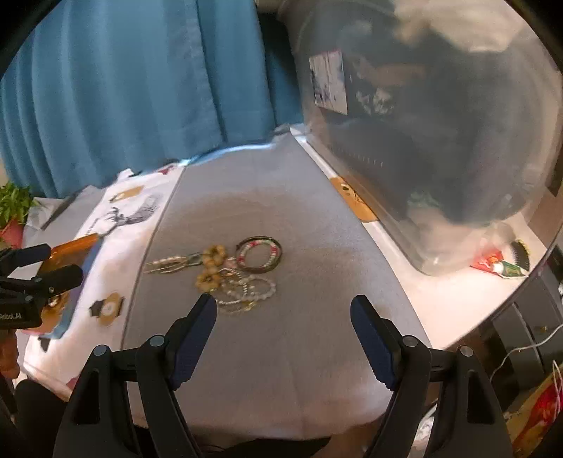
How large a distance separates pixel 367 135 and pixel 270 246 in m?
0.208

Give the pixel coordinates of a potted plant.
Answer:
(14, 208)

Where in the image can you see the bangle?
(259,254)

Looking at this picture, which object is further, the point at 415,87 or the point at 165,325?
the point at 165,325

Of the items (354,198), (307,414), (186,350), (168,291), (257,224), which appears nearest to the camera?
(186,350)

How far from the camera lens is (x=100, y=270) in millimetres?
285

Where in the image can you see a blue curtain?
(123, 88)

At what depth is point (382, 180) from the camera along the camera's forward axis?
0.888 ft

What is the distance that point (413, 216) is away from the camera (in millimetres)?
231

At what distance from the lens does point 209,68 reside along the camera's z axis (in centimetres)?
42.5

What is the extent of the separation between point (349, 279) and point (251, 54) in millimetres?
573

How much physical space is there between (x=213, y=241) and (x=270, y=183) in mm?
178

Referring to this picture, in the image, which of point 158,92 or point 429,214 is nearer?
point 429,214

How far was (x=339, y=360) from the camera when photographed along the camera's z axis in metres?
0.174

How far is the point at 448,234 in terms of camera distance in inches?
7.69

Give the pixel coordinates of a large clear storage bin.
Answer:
[440,141]

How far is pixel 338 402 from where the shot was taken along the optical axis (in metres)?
0.145

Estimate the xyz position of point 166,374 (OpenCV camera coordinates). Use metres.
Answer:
(-0.040, 0.047, 0.056)

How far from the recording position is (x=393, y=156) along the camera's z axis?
22.6 centimetres

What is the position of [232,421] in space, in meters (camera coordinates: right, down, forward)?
(-0.044, 0.162, 0.137)

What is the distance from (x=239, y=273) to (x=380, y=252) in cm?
18.1
